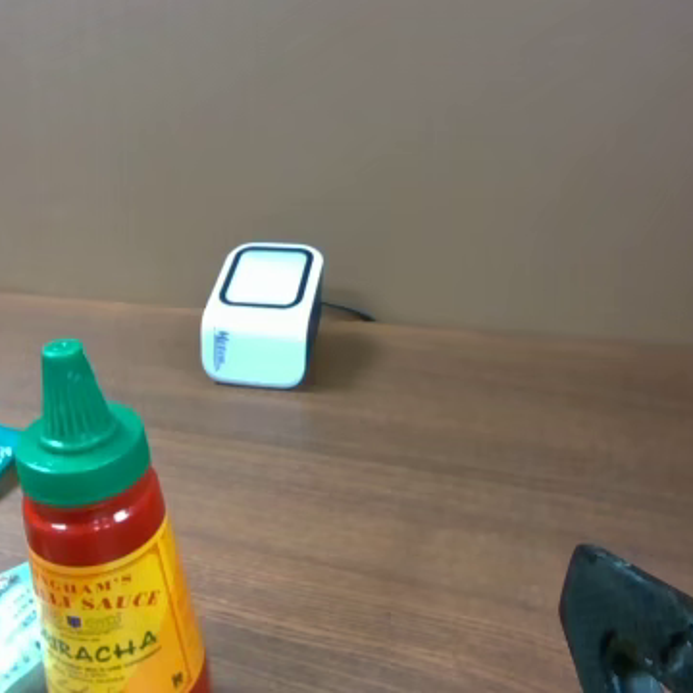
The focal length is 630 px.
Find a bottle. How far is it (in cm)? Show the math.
Position in the image: (99, 561)
Edge pixels: (25, 531), (164, 511)
Apparent size = sqrt((164 - 25)^2 + (531 - 511)^2) = 140 px
Real size: about 4.3 cm
Distance = focal length * real size / apparent size = 630 * 4.3 / 140 = 19.4 cm
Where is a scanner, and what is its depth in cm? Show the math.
Position in the image: (264, 312)
Edge pixels: (205, 310), (319, 319)
Apparent size = sqrt((319 - 205)^2 + (319 - 310)^2) = 114 px
Real size: about 9.5 cm
Distance = focal length * real size / apparent size = 630 * 9.5 / 114 = 52.5 cm
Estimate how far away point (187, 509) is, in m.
0.393
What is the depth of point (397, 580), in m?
0.332
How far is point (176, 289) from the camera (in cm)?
70.0
